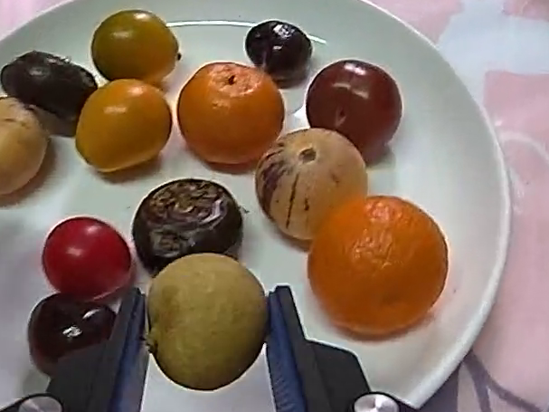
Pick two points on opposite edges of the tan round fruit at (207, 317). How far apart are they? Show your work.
Real size ≈ 2.9 cm
Opposite edges: (207, 253), (207, 391)
Size in the image = 391 - 253 = 138 px
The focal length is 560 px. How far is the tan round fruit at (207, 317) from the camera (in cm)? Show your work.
Distance = focal length * real size / size in the image = 560 * 2.9 / 138 = 11.8 cm
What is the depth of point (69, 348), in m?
0.172
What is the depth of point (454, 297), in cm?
17.4
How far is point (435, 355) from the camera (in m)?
0.157
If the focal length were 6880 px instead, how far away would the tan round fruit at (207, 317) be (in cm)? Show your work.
Distance = focal length * real size / size in the image = 6880 * 2.9 / 138 = 144.6 cm
